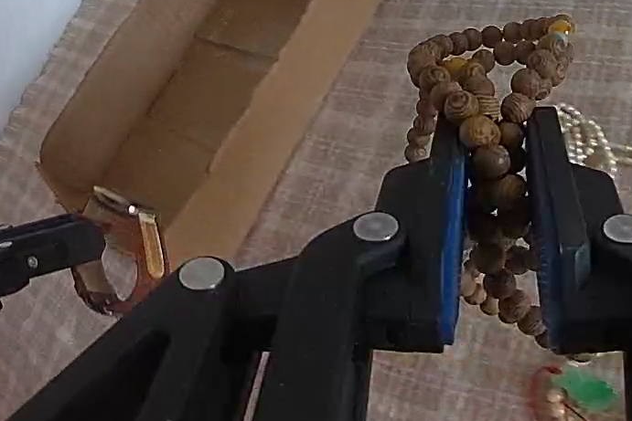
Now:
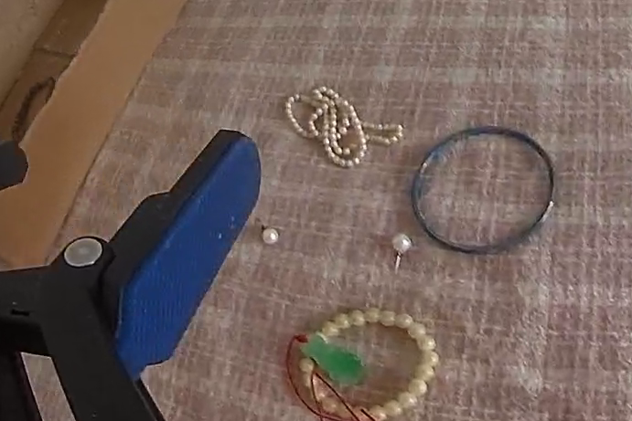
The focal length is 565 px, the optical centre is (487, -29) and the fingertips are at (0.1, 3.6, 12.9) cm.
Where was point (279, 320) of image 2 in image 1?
[523, 350]
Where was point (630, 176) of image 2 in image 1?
out of view
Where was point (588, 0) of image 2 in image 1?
out of view
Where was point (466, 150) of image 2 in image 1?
out of view
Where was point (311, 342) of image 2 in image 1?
[564, 373]
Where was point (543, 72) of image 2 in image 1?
out of view
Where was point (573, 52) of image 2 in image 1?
out of view
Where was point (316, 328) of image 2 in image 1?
[570, 358]
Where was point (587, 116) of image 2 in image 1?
out of view
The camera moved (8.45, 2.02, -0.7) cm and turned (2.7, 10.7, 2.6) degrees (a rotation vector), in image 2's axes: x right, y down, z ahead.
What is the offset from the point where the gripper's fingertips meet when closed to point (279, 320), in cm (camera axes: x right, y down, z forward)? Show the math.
Same point in image 1: (523, 350)
Lens distortion: too large to triangulate
Depth ~ 21.9 cm
Right of the camera ~ -10.0 cm
Down from the camera ~ 16.7 cm
Offset = (right, down, depth) - fingertips = (-10.0, 16.7, 21.9) - (0.1, 3.6, 12.9) = (-10.1, 13.1, 9.0) cm
Is that point where the fingertips would close? no
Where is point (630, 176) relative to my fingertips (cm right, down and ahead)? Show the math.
Same point in image 1: out of view, so can't triangulate
Depth ~ 25.3 cm
Right of the camera ~ 6.9 cm
Down from the camera ~ 9.9 cm
Offset = (right, down, depth) - fingertips = (6.9, 9.9, 25.3) - (0.1, 3.6, 12.9) = (6.8, 6.3, 12.4) cm
Is that point where the fingertips would close? no
